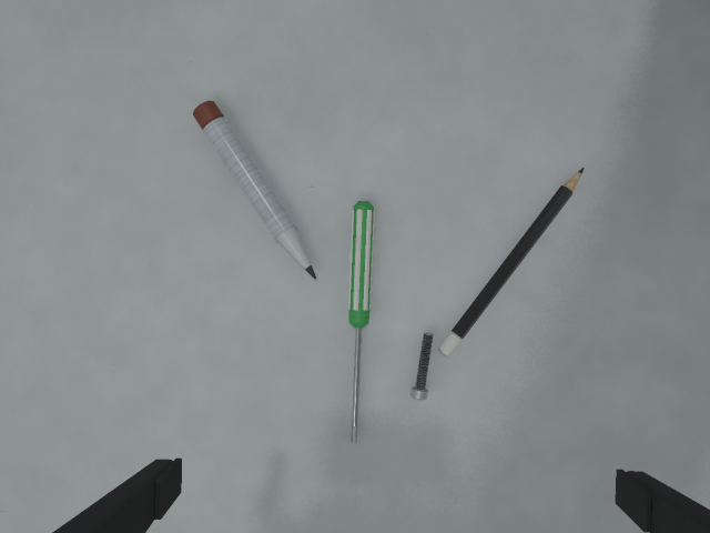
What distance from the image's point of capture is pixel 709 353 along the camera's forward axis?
1.051 ft

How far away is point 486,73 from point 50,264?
0.877 ft

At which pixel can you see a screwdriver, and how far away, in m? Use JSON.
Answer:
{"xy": [359, 287], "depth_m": 0.309}

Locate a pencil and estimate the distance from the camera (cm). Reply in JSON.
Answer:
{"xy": [509, 265], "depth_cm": 31.2}

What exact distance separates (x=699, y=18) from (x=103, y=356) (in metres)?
0.383

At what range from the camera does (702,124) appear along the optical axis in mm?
316

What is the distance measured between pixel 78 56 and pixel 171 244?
0.384 feet

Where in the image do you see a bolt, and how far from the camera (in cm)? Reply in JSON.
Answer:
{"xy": [423, 369], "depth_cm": 31.5}

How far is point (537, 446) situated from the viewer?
323 millimetres

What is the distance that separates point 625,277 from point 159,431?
10.95 inches

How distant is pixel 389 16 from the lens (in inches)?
12.41

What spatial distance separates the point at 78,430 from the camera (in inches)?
12.75

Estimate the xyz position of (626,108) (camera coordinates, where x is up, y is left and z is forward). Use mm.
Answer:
(88, -151, 316)

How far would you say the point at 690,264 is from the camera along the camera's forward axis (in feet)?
1.046

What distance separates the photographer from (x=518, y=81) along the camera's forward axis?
0.316 m

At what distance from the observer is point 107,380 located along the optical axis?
1.059 feet

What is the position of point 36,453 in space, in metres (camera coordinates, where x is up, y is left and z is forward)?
(-0.107, 0.182, 0.325)
